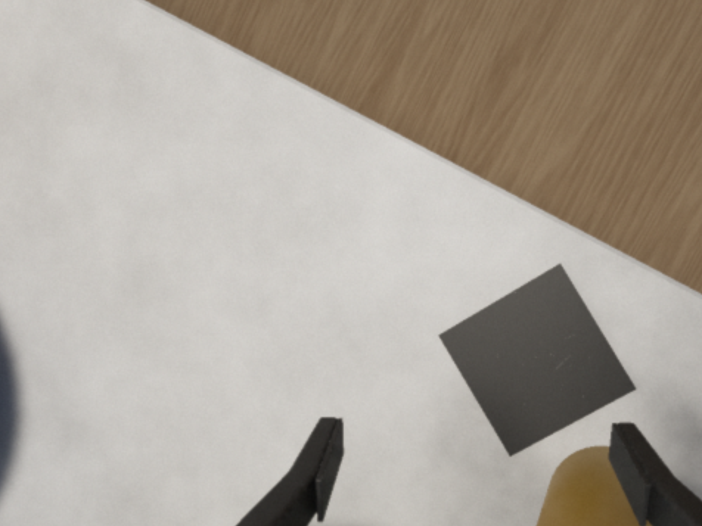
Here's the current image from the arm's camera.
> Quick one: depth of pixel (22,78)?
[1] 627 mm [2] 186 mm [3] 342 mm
[3]
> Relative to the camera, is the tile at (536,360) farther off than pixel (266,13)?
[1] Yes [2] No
[2]
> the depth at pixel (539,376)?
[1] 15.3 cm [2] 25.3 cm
[2]
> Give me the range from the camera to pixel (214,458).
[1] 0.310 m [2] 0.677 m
[1]
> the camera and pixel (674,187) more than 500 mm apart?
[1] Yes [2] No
[1]
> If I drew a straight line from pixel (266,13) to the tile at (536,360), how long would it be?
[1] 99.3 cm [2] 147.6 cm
[1]
